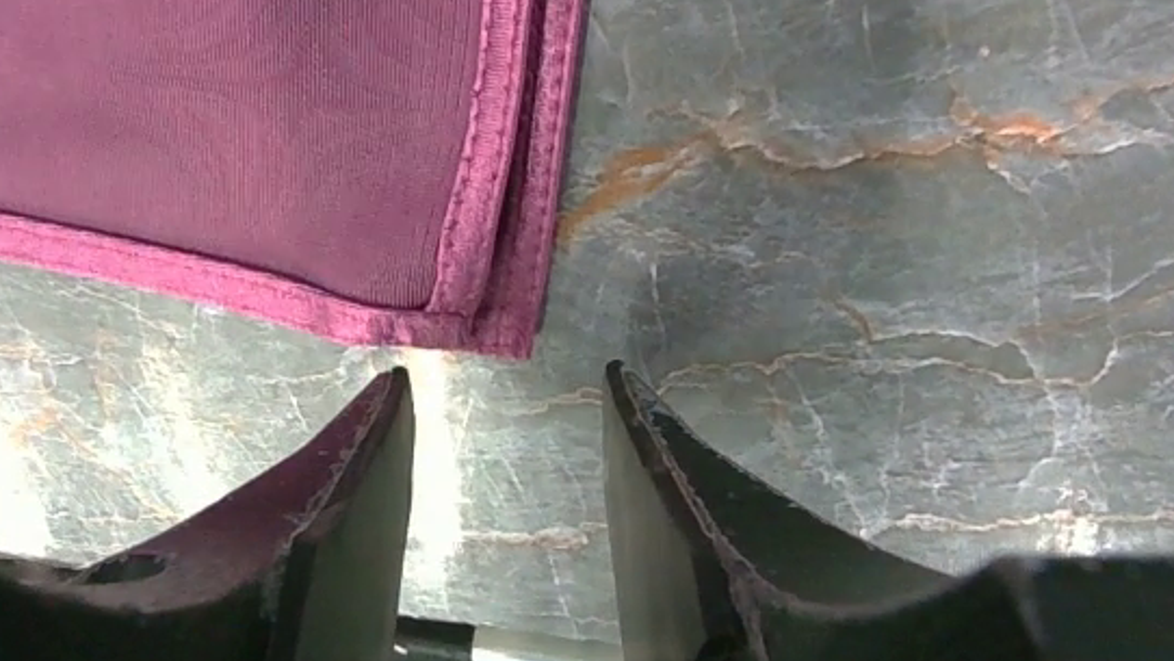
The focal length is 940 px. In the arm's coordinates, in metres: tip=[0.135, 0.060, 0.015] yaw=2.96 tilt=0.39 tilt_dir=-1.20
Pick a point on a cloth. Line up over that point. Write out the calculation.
Cloth: at (122, 22)
Where the gripper would land: (519, 356)
Gap right in the picture ≈ -0.061 m
Gap up in the picture ≈ 0.053 m
Picture right, in the arm's axes = (cos(yaw), sin(yaw)) = (cos(2.96), sin(2.96)) = (-0.984, 0.181)
Picture up, in the arm's axes = (-sin(yaw), cos(yaw)) = (-0.181, -0.984)
Move = gap right × picture right + gap up × picture up = -0.061 × (-0.984, 0.181) + 0.053 × (-0.181, -0.984) = (0.050, -0.063) m
New position = tip + move = (0.135, 0.060) + (0.050, -0.063) = (0.185, -0.003) m
Distance to move = √(0.050² + (-0.063)²) = 0.080 m
Lined up already (within 0.02 m)? 0.080 ≥ 0.02, so no
